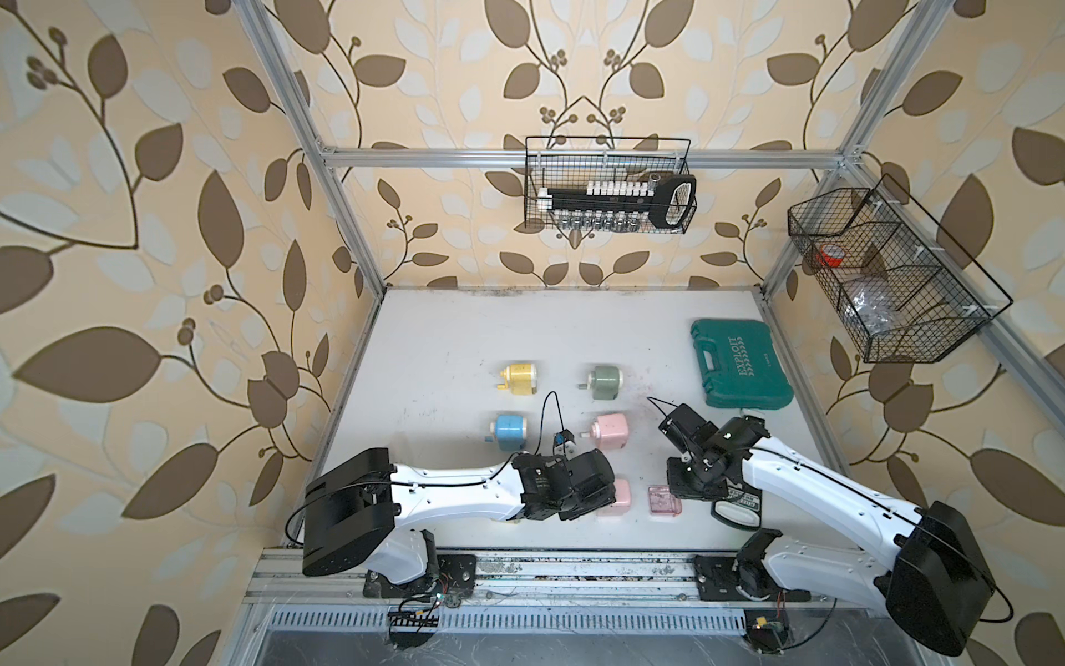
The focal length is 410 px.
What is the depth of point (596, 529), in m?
0.821
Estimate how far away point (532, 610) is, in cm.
72.3
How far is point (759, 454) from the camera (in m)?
0.551
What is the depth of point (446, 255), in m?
1.176
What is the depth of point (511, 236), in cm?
111.3
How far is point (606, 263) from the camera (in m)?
1.197
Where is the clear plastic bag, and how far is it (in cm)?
(862, 307), 71.4 cm
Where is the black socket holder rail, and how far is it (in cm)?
(669, 198), 84.6 cm
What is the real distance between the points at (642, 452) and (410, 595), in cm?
52.5
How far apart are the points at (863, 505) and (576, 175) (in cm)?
79.5
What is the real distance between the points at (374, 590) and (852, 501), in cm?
76.6
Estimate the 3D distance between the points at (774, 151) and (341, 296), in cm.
111.8
